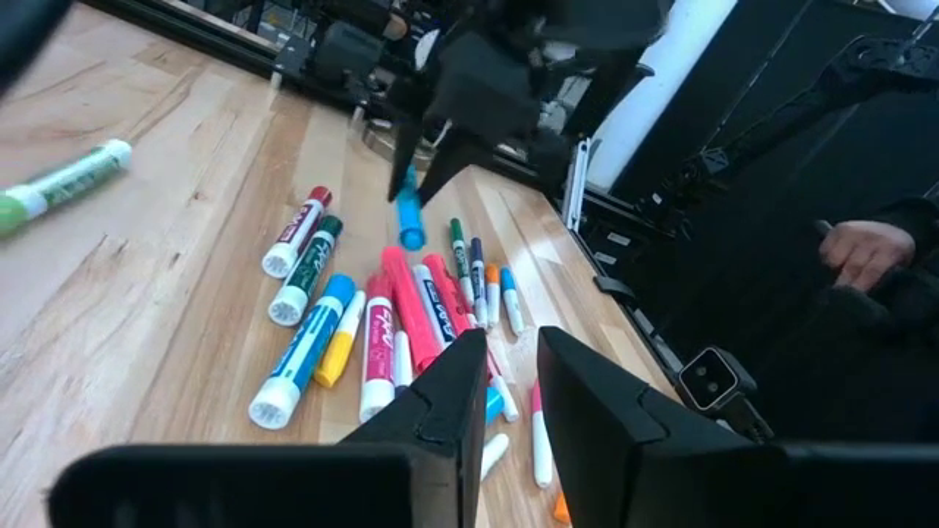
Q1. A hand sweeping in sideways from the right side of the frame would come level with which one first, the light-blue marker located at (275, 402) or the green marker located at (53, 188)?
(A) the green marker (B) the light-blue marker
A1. B

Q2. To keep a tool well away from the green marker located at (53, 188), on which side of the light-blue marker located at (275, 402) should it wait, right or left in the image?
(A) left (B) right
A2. B

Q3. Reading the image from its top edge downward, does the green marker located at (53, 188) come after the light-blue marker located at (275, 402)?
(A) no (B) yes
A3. A

